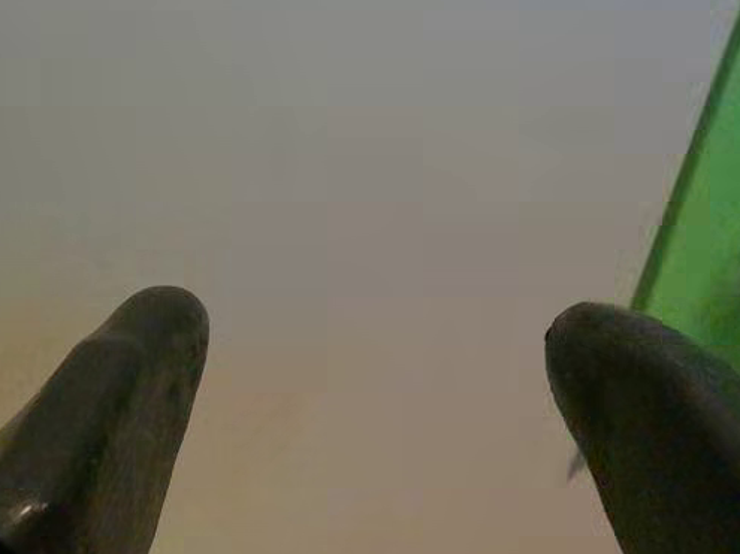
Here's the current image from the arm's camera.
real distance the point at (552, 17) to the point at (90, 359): 177 mm
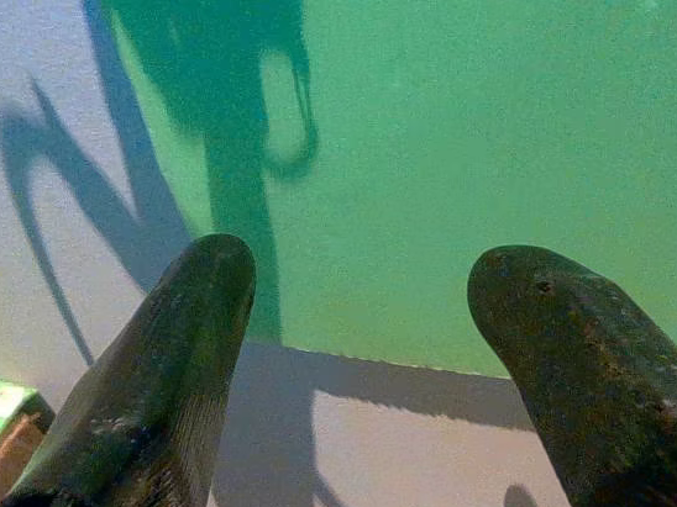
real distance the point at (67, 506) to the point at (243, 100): 142 mm
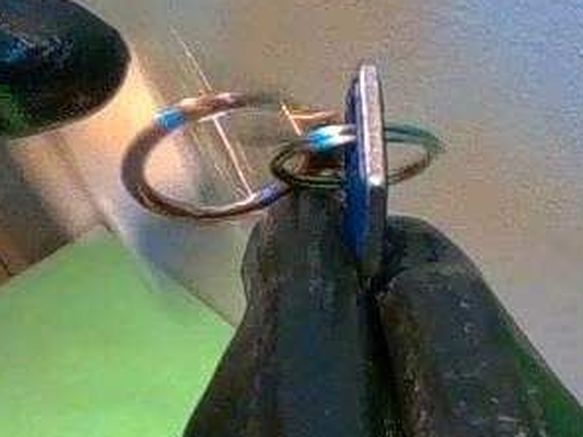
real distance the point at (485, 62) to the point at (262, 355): 183 mm
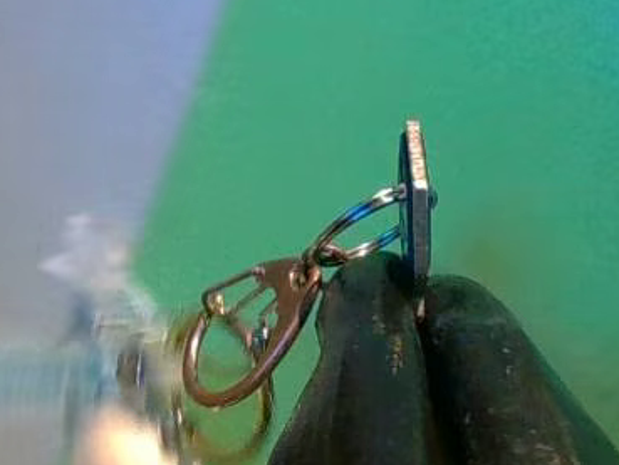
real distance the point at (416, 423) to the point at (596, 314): 79 mm
